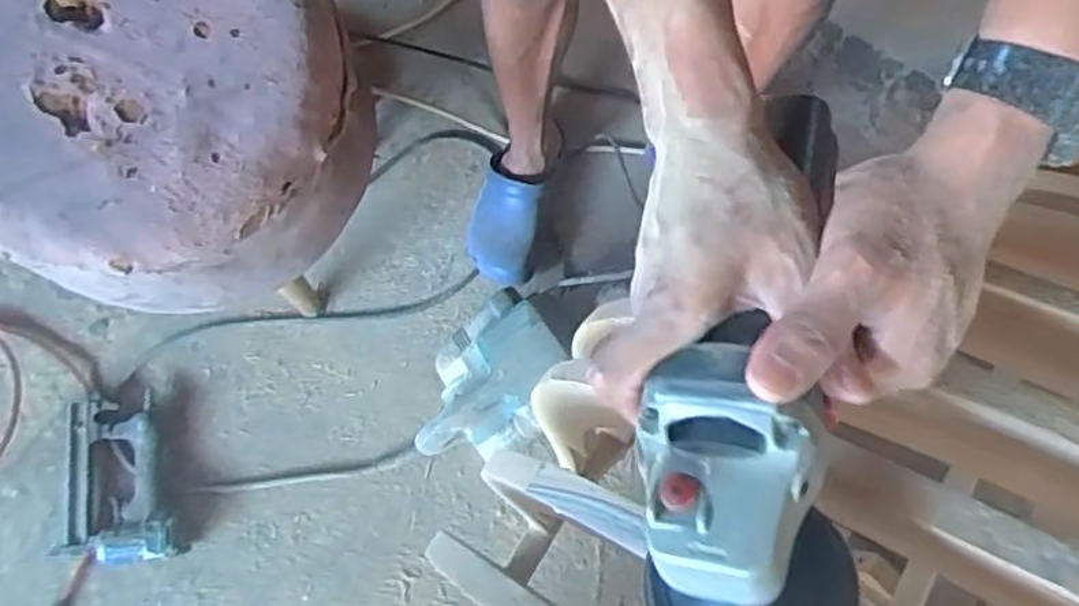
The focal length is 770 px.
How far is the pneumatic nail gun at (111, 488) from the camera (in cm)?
103.9
